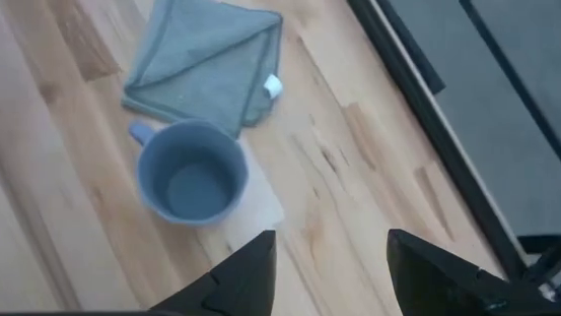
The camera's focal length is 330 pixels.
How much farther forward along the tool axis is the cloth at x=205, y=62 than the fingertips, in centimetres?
About 31.6 centimetres.
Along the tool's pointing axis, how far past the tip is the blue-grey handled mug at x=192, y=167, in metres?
About 0.251 metres.
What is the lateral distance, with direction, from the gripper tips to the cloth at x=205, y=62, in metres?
Left by 0.123 metres.
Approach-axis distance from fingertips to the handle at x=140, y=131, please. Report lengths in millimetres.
About 187 millimetres.
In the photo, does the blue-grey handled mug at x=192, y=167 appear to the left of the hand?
Yes.
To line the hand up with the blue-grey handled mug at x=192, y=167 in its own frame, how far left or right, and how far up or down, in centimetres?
Left by 13.0 centimetres, then down by 5.4 centimetres.
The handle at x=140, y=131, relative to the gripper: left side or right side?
Left.
